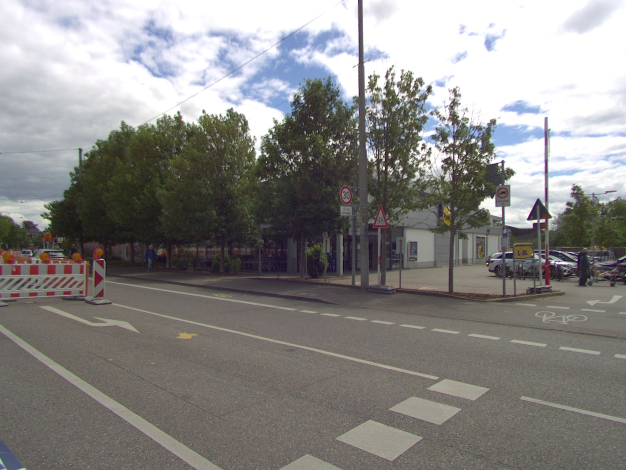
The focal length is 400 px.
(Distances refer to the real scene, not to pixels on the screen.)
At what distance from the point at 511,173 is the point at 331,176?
666 cm

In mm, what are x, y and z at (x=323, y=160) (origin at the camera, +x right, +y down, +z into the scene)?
(370, -2725, 15242)

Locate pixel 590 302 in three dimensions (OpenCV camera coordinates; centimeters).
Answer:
(862, 203, 1272)

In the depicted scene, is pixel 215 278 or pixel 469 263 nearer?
pixel 215 278

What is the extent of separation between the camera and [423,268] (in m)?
35.1

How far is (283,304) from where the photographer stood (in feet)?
39.7

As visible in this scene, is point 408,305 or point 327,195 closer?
point 408,305

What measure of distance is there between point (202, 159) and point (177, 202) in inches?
110

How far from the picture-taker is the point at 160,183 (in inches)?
992

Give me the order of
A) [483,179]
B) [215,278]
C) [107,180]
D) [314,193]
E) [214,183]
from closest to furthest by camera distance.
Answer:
[483,179], [314,193], [215,278], [214,183], [107,180]

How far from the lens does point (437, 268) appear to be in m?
37.2

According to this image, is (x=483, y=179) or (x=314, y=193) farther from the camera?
(x=314, y=193)

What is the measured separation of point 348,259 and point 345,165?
14966 mm

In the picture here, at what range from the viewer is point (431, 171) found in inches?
619

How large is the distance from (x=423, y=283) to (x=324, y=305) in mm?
12579

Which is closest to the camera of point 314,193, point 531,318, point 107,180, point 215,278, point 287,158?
point 531,318

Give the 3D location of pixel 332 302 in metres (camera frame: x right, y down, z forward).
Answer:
(0.55, 1.91, 11.84)

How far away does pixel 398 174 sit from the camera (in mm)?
15417

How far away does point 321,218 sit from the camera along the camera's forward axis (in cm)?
1799

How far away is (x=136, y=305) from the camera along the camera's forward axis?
11.3 meters

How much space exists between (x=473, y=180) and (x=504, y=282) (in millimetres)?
14601

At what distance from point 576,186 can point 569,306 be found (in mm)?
16499

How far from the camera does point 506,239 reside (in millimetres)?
57883
